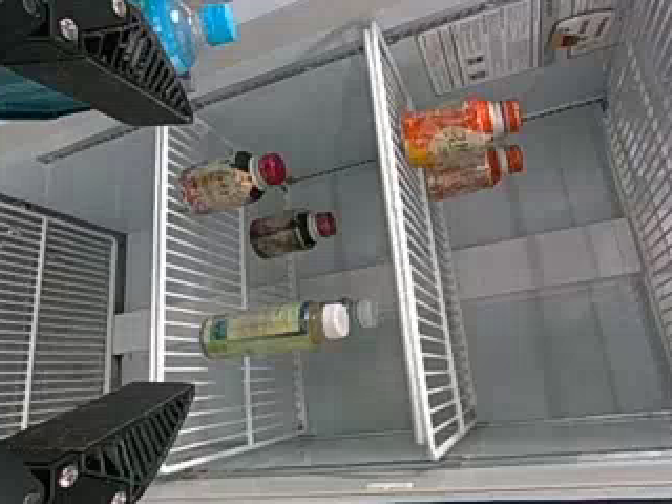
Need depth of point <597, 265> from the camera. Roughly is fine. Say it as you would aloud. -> Twenty-six inches
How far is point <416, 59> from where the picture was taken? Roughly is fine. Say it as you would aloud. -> Twenty-three inches
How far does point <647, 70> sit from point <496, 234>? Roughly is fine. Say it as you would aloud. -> Twelve inches
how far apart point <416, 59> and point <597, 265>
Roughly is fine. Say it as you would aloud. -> Sixteen inches
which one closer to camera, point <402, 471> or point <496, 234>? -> Point <402, 471>
